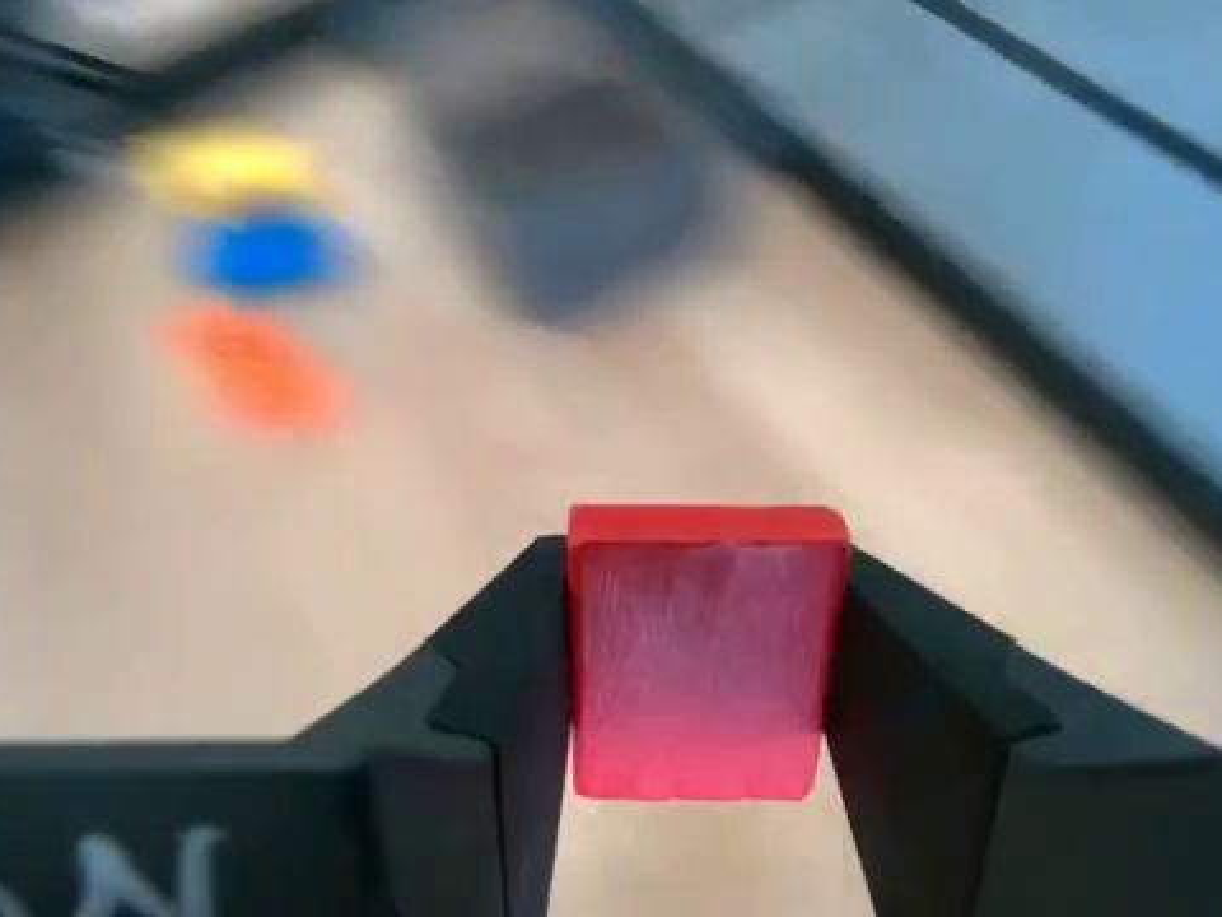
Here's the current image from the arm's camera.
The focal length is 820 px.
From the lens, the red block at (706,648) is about nine centimetres away.
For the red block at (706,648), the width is three centimetres.
